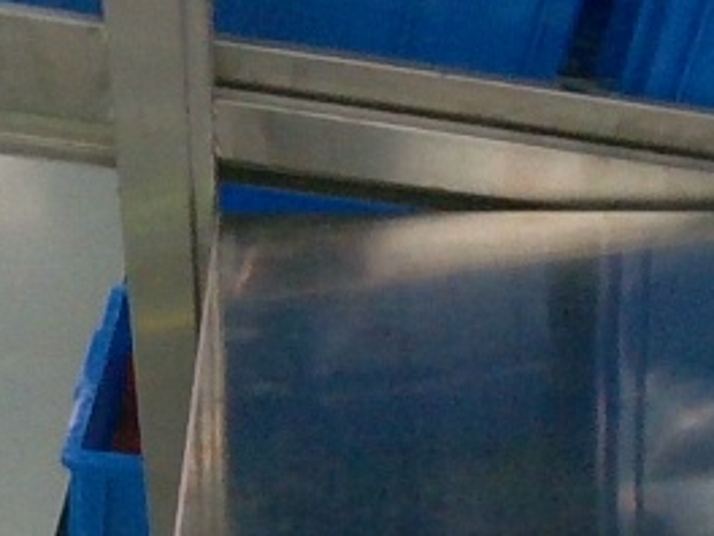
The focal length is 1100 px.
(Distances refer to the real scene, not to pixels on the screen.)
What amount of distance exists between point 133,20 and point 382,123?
17.6cm

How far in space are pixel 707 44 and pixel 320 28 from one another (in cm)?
28.1

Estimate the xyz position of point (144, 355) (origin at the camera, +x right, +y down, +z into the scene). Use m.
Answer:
(-0.155, 0.064, 0.783)

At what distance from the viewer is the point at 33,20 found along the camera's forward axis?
72.2 centimetres

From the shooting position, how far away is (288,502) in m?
0.452

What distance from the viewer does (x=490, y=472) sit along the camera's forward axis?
1.579 ft

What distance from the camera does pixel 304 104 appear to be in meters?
0.753

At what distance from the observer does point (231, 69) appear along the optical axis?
0.763m

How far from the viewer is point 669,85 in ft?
2.701

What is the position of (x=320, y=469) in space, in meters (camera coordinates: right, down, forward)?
(-0.017, 0.090, 0.477)

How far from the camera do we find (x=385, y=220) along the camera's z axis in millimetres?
739

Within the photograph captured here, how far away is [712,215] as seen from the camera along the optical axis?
0.768 meters

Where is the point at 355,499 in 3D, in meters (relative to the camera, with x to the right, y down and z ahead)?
(-0.001, 0.099, 0.457)

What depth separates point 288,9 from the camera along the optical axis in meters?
0.827
